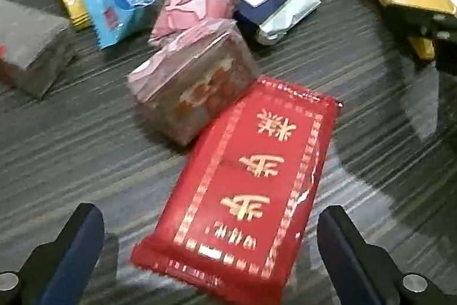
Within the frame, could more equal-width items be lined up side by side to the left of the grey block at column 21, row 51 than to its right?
No.

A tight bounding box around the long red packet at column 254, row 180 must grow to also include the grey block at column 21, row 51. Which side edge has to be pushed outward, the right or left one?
Left.

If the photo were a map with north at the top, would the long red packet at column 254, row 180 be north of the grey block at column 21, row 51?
No.

